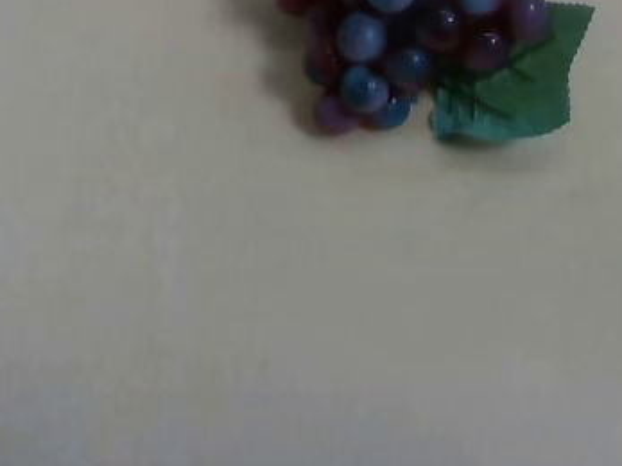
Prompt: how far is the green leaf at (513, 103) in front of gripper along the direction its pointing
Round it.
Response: 28 cm

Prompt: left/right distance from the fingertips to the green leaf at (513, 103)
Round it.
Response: 5 cm right

